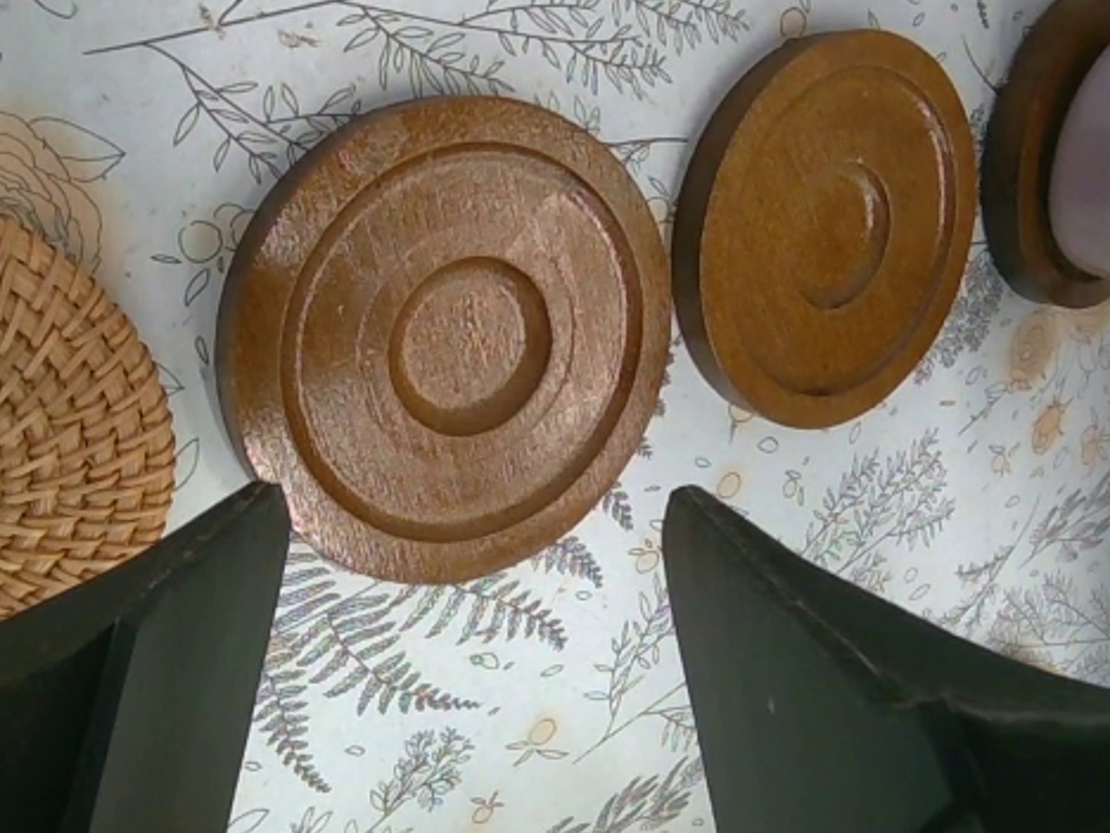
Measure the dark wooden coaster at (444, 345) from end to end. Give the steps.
Actual span: about 10.5 cm
Endpoints: (443, 100), (443, 580)
Span in the image = 580 - 100 = 480 px
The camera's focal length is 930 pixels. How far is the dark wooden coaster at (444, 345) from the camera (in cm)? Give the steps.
Distance from the camera = focal length * actual span / span in the image = 930 * 10.5 / 480 = 20.3 cm
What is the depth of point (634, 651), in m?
0.27
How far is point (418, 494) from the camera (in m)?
0.21
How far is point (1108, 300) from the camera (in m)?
0.35
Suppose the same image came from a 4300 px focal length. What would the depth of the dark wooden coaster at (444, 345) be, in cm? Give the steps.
Distance from the camera = focal length * actual span / span in the image = 4300 * 10.5 / 480 = 94.1 cm
